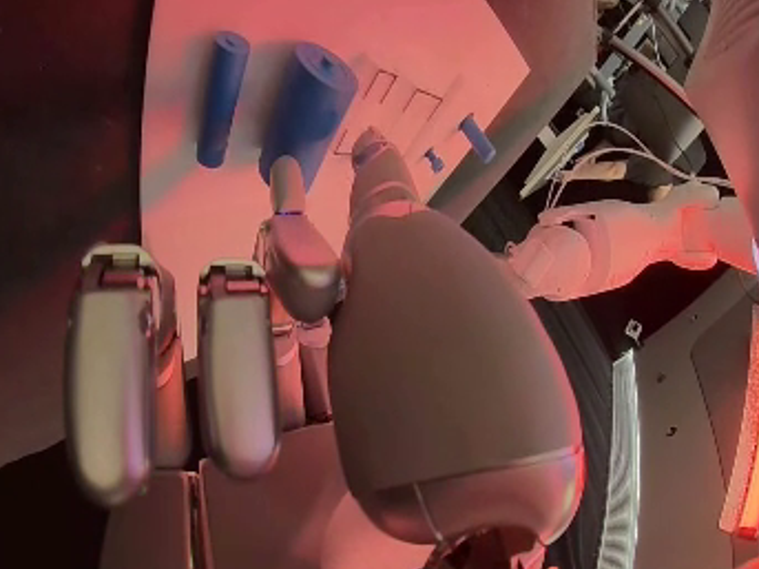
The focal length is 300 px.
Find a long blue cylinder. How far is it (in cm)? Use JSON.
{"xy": [315, 94], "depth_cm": 11.7}
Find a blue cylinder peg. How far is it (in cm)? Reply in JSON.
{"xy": [479, 138], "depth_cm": 26.7}
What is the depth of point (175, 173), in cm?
13.2
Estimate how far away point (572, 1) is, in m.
0.234
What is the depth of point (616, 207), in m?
0.344
